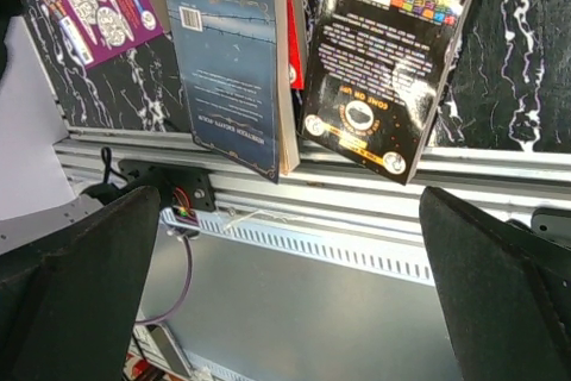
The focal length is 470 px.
If every pixel's x is replaced by image width minus x, does the black book at pixel (391, 14) then sit to the right or left of the blue book at pixel (228, 24)?
=> left
If a tool sweeps the blue book at pixel (228, 24) rightward in the camera image, does the blue book at pixel (228, 24) get closer to the black book at pixel (391, 14)?
=> yes
